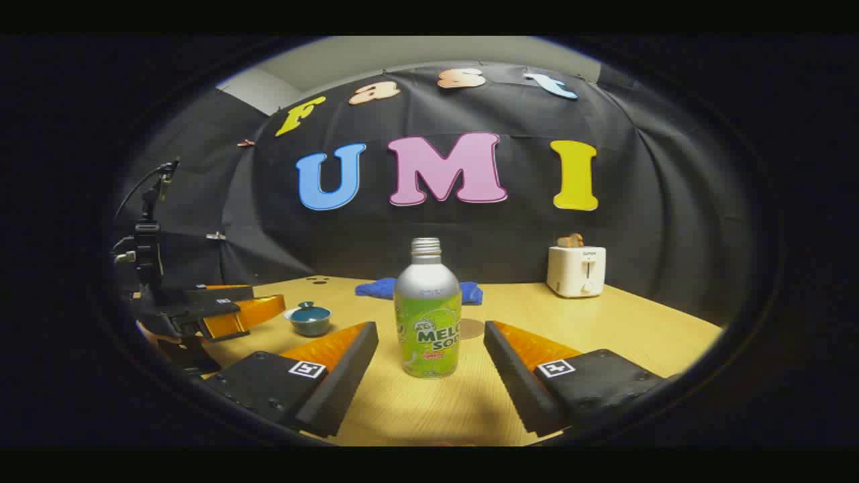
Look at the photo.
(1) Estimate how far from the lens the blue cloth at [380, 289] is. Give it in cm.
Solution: 60.0cm
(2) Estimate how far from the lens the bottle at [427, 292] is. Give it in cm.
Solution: 18.3cm
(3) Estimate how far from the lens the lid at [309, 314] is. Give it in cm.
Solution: 30.4cm
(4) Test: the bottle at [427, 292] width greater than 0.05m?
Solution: Yes
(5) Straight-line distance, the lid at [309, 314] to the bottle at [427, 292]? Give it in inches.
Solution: 9.9in
